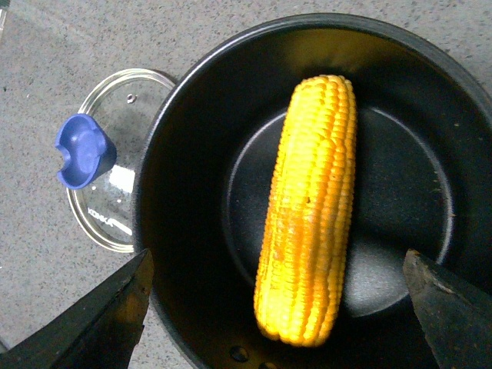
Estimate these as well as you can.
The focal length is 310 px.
- estimated width of the cob located at (x=308, y=207): 4.8 centimeters
- the cob located at (x=308, y=207) longest dimension: 15.3 centimeters
- camera depth of the cob located at (x=308, y=207): 16.6 centimeters
